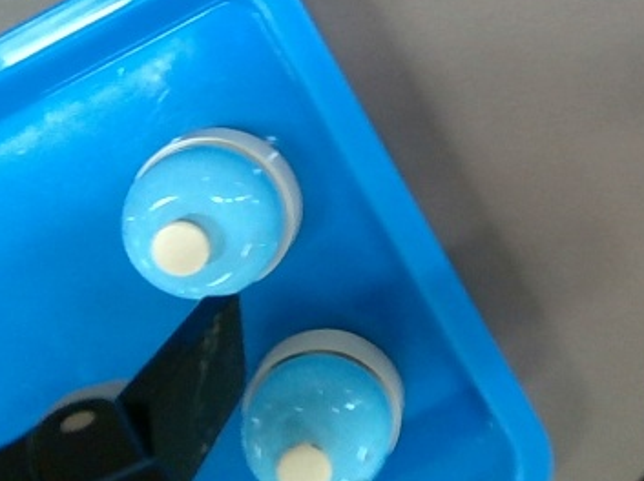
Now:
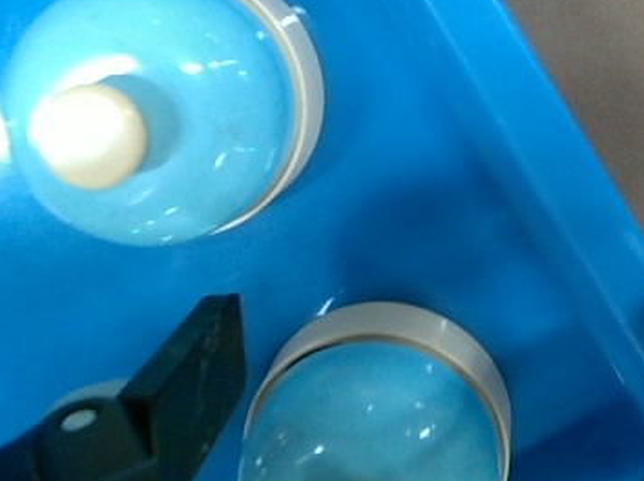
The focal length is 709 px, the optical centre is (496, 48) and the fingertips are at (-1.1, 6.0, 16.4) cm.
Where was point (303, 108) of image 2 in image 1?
[291, 216]
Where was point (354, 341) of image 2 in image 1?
[315, 354]
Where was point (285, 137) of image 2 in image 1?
[281, 235]
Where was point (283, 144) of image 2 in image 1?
[280, 239]
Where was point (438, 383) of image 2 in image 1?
[362, 382]
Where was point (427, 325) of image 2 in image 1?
[358, 346]
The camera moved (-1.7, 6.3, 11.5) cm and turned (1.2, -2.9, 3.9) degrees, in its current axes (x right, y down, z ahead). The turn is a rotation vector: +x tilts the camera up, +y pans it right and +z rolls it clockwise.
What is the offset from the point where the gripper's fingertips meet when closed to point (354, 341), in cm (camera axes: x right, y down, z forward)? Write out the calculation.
Match in image 1: (315, 354)
Lens distortion: small, but the parallax is too slight for a reliable depth
Estimated depth ≈ 15.9 cm
Right of the camera = (x − centre x) × depth ÷ focal length = (354 − 496) × 15.9 ÷ 709 = -3.2 cm
Down from the camera = (y − centre y) × depth ÷ focal length = (341 − 48) × 15.9 ÷ 709 = 6.6 cm
From the fingertips = (right, down, depth) − fingertips = (-3.2, 6.6, 15.9) − (-1.1, 6.0, 16.4) = (-2.1, 0.6, -0.5) cm
Would the fingertips close on that exact spot? maybe
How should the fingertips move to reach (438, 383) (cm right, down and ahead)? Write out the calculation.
Match in image 1: (362, 382)
Lens distortion: small, but the parallax is too slight for a reliable depth
Estimated depth ≈ 15.3 cm
Right of the camera = (x − centre x) × depth ÷ focal length = (438 − 496) × 15.3 ÷ 709 = -1.3 cm
Down from the camera = (y − centre y) × depth ÷ focal length = (383 − 48) × 15.3 ÷ 709 = 7.2 cm
From the fingertips = (right, down, depth) − fingertips = (-1.3, 7.2, 15.3) − (-1.1, 6.0, 16.4) = (-0.2, 1.2, -1.1) cm
Would the fingertips close on that exact spot? maybe
